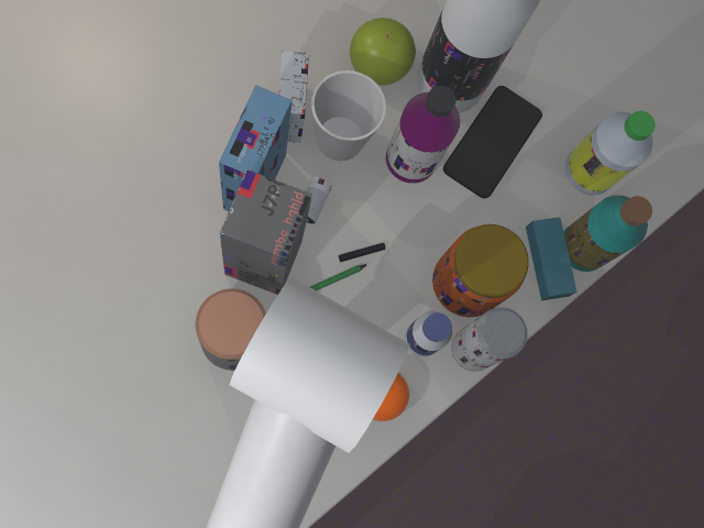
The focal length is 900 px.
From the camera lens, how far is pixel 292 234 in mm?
874

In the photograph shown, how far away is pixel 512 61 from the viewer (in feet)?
3.78

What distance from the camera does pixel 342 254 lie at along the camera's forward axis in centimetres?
106.3

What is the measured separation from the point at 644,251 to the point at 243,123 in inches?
48.81

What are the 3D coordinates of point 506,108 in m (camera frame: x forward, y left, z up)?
(1.127, -0.194, 0.195)

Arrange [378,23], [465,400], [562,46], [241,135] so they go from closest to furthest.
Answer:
[241,135], [378,23], [562,46], [465,400]

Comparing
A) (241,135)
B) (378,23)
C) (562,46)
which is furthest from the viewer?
(562,46)

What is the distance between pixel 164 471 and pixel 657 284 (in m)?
1.26

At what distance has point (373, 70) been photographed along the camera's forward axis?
106.9cm

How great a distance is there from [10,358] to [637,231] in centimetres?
70.3

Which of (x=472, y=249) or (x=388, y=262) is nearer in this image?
(x=472, y=249)

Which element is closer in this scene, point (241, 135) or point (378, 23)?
point (241, 135)

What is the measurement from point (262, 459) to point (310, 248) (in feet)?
2.05

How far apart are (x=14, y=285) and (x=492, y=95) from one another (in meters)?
0.62

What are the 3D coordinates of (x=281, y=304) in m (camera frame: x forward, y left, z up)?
(0.424, 0.033, -0.019)

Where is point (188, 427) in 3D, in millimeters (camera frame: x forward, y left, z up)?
(1004, 182, -182)

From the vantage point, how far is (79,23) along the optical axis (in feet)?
3.60

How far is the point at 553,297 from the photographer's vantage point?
1.07m

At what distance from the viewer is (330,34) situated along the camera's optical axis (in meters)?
1.13

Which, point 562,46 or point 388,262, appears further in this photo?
point 562,46

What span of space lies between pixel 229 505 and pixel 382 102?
2.058ft

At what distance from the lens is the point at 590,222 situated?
1003mm

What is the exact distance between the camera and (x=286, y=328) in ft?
1.38
